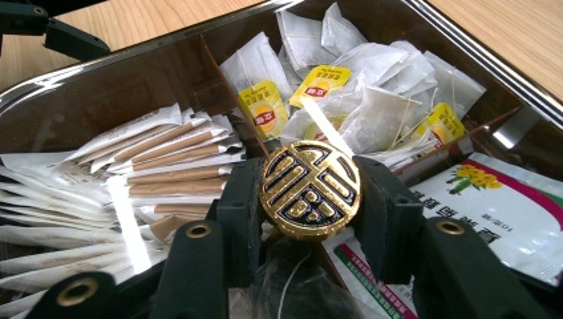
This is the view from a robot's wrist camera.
**Question:** How far away from the viewer does the point at <28, 24> sit in inches? Leave out the unit.
**Answer:** 7.9

**Question:** How far away from the viewer does the point at <267, 197> sit in inches? Leave out the unit.
**Answer:** 3.5

**Question:** How far away from the viewer does the round gold knob at <310, 188> sit in inches? Leave out the unit.
**Answer:** 3.5

**Question:** How far away from the viewer does the point at <241, 294> sit in inches? Leave out the unit.
**Answer:** 4.0

